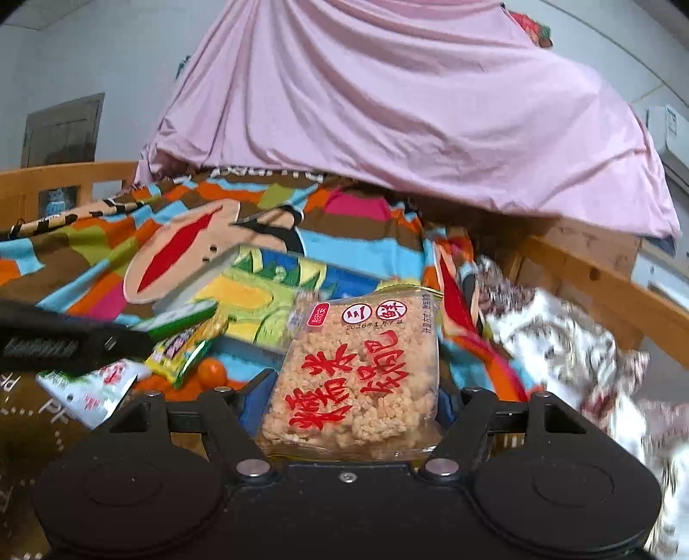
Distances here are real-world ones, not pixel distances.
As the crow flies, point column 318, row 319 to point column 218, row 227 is 51.9 cm.
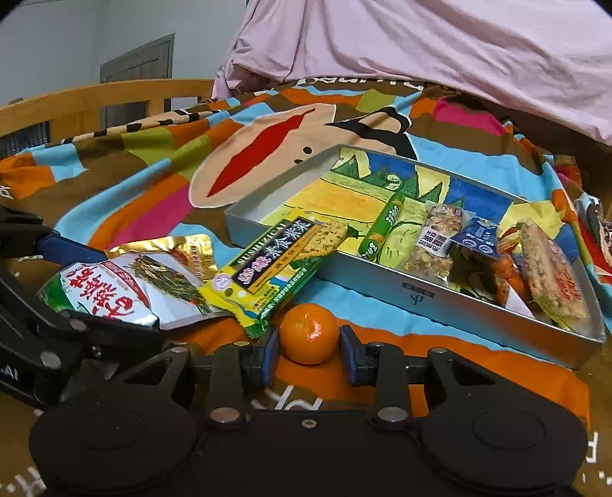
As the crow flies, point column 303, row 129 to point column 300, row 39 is 53.6 cm.
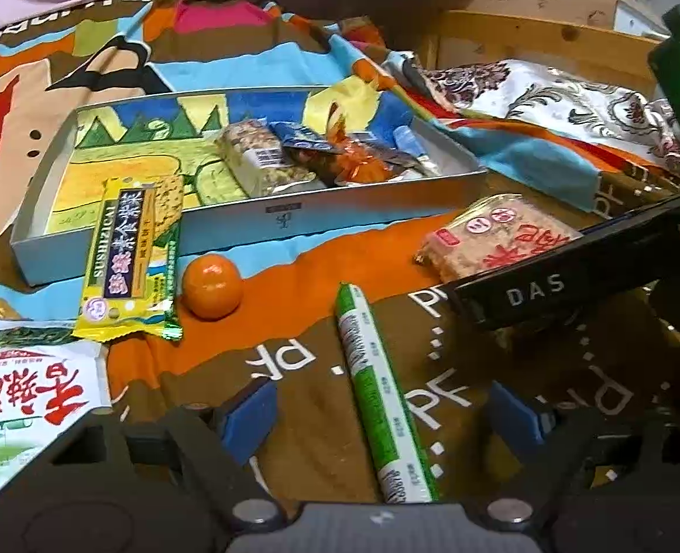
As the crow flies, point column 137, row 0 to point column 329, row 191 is 51.9 cm.
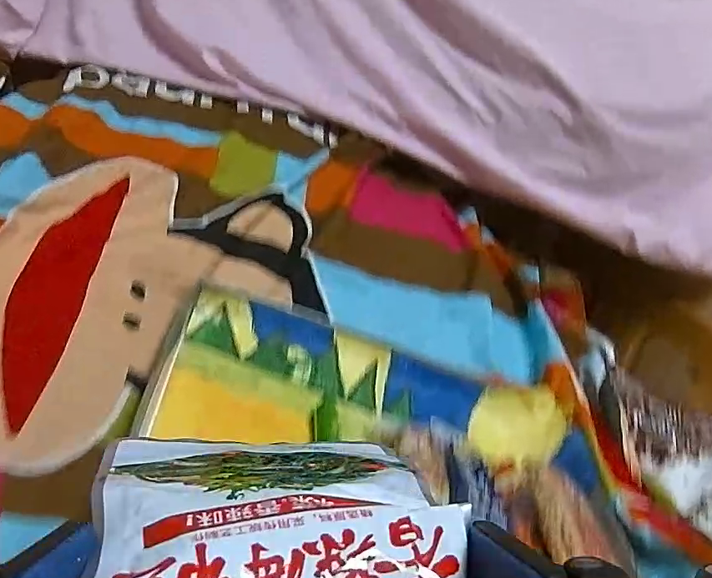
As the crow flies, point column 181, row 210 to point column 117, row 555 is 43.5 cm.
